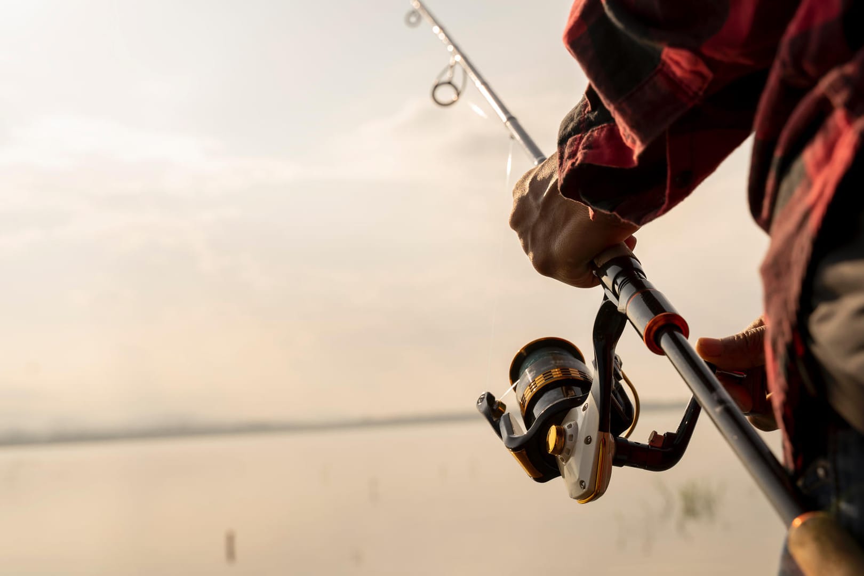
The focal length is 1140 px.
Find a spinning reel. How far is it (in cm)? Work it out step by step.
Pixel: (586, 401)
Opposite edges: (543, 480), (650, 285)
Size in the image = √((650 − 543)² + (480 − 285)²) = 222 px
Physical size ≈ 14.0 cm
Depth = focal length × physical size / size in the image = 1140 × 14.0 / 222 = 71.9 cm
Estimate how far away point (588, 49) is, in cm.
51.2
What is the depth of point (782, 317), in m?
0.437
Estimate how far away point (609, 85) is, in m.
0.505
